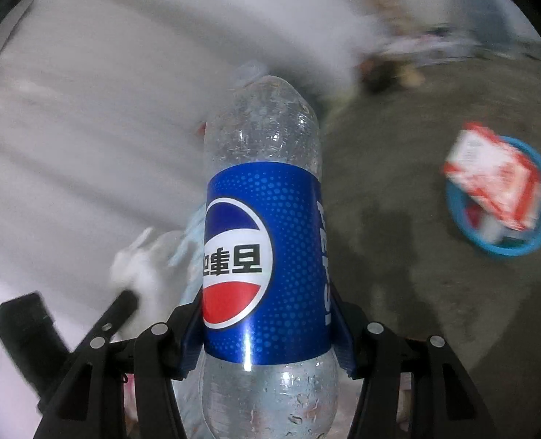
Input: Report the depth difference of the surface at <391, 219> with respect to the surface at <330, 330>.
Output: Around 57.7 cm.
